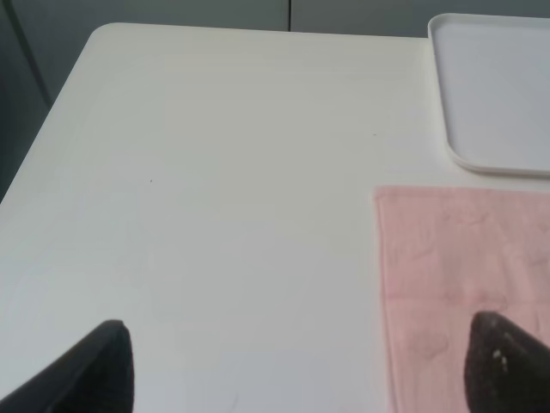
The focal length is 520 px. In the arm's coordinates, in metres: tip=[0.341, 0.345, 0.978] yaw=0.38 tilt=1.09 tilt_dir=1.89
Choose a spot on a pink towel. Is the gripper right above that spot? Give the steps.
Pink towel: at (464, 275)
Where the gripper would land: below the picture
Error right in the picture ≈ 0.154 m
Error up in the picture ≈ 0.146 m
Picture right, in the arm's axes = (cos(yaw), sin(yaw)) = (cos(0.38), sin(0.38)) = (0.929, 0.371)
Picture up, in the arm's axes = (-sin(yaw), cos(yaw)) = (-0.371, 0.929)
Move = error right × picture right + error up × picture up = 0.154 × (0.929, 0.371) + 0.146 × (-0.371, 0.929) = (0.089, 0.193) m
Goal = tip + move = (0.341, 0.345) + (0.089, 0.193) = (0.430, 0.538) m
Length of the move = √(0.089² + 0.193²) = 0.213 m
Lined up (within 0.02 m)? 0.213 ≥ 0.02, so no
